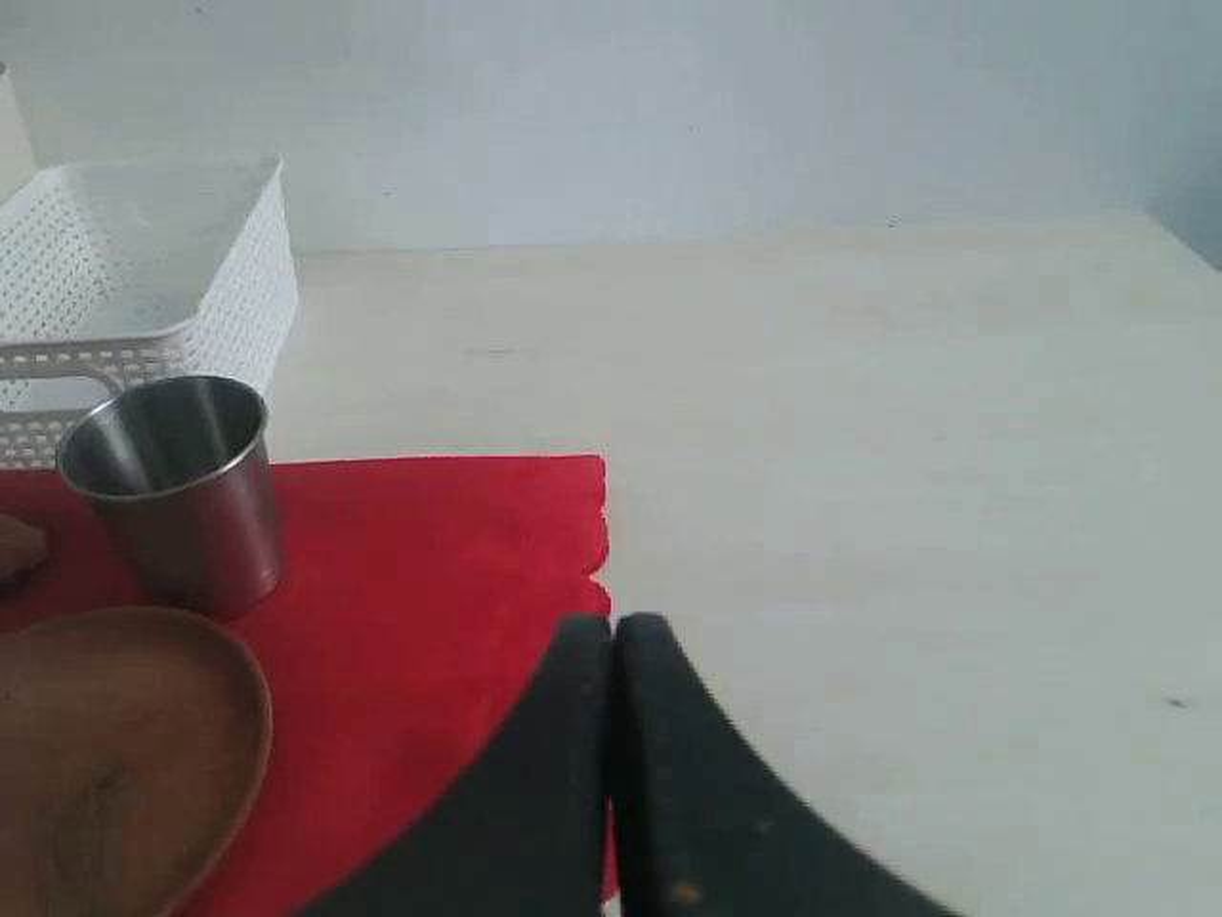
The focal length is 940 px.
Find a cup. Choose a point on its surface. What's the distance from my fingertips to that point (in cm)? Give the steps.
Where the fingertips would meet: pixel (619, 685), depth ≈ 12.0 cm
Cup: pixel (167, 459), depth ≈ 40.8 cm
Forward = object depth − fingertip depth = 40.8 − 12.0 = 28.8 cm
Right of the fingertips ≈ -19.1 cm
Down from the fingertips ≈ -1.7 cm
Distance = √(forward² + right² + down²) = √(28.8² + (-19.1)² + (-1.7)²) = 34.6 cm
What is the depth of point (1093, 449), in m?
0.472
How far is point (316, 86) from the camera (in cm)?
59.9
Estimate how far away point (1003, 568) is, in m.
0.413
